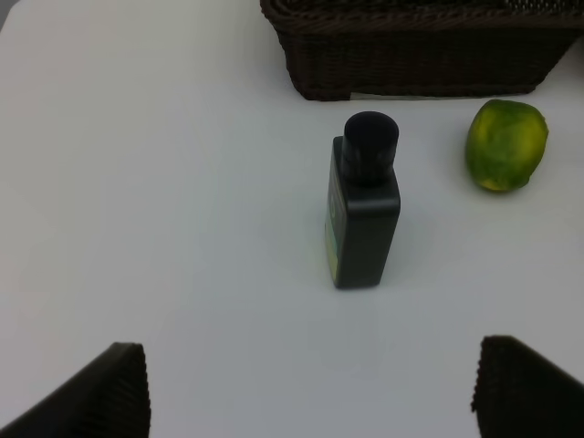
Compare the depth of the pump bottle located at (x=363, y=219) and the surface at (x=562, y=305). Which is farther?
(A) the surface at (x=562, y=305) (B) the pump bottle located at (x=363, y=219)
A
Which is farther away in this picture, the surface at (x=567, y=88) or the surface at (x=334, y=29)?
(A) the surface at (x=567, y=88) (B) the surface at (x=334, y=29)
A
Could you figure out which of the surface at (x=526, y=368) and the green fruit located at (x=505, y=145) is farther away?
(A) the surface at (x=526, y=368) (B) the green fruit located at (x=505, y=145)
B
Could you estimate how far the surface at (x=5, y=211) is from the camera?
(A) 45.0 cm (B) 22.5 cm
A
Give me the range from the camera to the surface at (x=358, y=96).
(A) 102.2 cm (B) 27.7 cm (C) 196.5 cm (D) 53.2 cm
D
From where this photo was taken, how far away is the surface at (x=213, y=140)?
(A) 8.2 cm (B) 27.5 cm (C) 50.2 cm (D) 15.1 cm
C
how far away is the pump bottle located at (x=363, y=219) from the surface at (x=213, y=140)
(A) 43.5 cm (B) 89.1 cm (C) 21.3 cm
C
